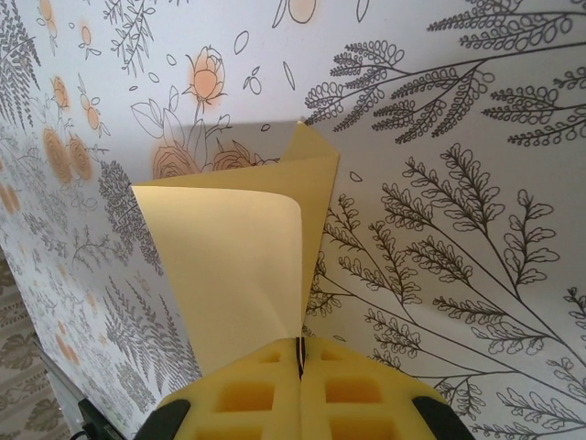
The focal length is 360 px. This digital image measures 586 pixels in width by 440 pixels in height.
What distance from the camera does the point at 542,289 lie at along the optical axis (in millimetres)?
81

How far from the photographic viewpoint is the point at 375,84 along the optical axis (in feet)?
0.296

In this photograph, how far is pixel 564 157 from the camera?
0.071m

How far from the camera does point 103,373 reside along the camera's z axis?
1.218 feet

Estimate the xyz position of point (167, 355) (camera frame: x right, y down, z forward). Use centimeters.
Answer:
(-8.7, 9.1, 24.0)

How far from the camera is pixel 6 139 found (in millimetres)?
318

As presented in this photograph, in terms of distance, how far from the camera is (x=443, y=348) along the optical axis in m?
0.103

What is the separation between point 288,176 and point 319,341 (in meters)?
0.051

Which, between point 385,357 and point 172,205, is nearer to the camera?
point 385,357

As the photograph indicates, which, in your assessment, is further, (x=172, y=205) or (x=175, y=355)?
(x=175, y=355)

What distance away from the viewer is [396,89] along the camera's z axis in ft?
0.286

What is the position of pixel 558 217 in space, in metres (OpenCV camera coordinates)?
(0.055, 0.000, 0.075)

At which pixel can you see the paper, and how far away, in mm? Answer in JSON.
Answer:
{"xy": [230, 258], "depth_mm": 143}

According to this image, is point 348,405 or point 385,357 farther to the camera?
point 385,357

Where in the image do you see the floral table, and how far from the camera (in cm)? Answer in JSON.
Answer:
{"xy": [458, 230], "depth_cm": 8.9}

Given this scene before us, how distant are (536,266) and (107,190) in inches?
8.55

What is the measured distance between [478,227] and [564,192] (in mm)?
19

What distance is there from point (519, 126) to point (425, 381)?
0.079 m

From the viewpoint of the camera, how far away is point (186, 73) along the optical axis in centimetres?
13.5
